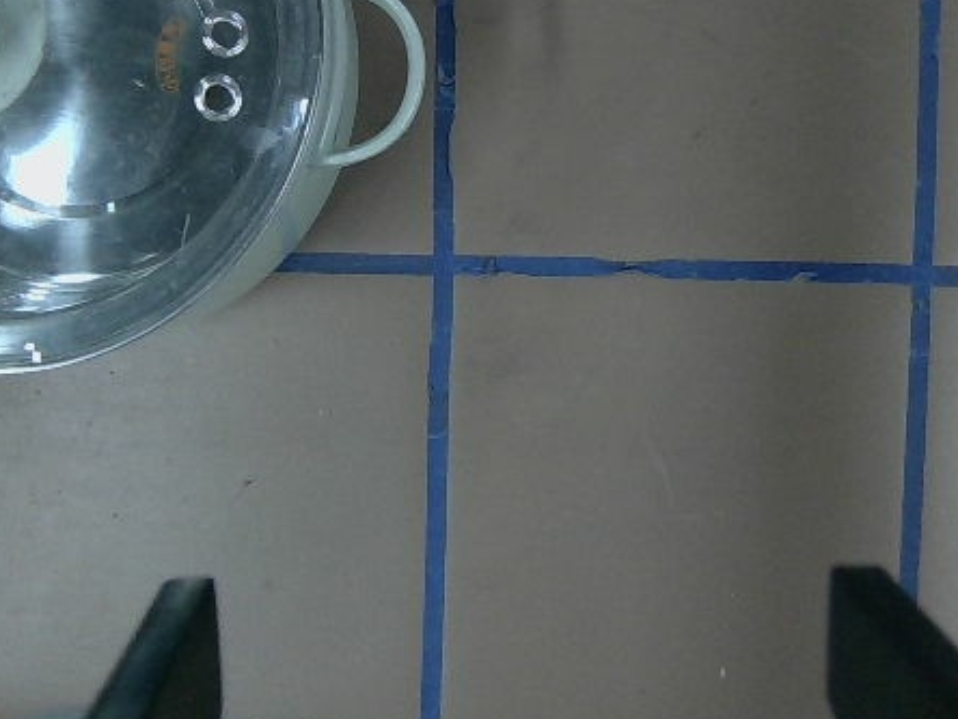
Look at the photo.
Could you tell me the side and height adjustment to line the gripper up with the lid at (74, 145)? 16.0 cm left / 6.5 cm up
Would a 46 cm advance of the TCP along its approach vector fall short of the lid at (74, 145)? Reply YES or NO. NO
